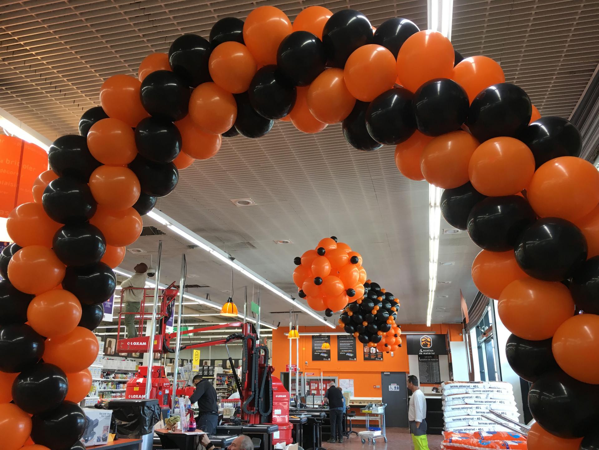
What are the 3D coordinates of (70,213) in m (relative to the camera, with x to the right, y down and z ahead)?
(-1.27, -0.06, 2.52)

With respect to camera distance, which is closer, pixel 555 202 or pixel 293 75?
pixel 555 202

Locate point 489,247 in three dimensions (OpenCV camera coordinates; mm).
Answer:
(739, 85, 1761)

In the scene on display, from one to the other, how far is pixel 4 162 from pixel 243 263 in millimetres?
7254

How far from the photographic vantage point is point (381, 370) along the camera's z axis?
21359 millimetres

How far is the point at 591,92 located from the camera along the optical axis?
4.25 m

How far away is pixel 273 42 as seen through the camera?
8.08ft

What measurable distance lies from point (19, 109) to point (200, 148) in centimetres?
316

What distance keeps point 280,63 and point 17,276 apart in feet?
5.91

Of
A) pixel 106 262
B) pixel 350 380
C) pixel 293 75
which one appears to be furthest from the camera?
pixel 350 380

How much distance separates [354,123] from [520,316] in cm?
127

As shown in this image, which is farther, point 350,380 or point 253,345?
point 350,380

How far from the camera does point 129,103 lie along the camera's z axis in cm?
271

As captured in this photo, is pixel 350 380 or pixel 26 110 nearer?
pixel 26 110

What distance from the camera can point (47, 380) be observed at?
2297mm

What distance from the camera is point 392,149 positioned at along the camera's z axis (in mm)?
5434

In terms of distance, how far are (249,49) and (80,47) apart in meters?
2.15

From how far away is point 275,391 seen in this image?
773cm

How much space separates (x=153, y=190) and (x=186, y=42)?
0.90 metres

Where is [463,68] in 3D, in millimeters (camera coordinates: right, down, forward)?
(751, -715, 2080)

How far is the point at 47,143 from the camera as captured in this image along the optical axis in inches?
199

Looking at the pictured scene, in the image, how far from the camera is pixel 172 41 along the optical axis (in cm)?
387

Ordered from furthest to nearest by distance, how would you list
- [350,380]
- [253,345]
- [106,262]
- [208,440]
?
[350,380] > [253,345] > [208,440] > [106,262]
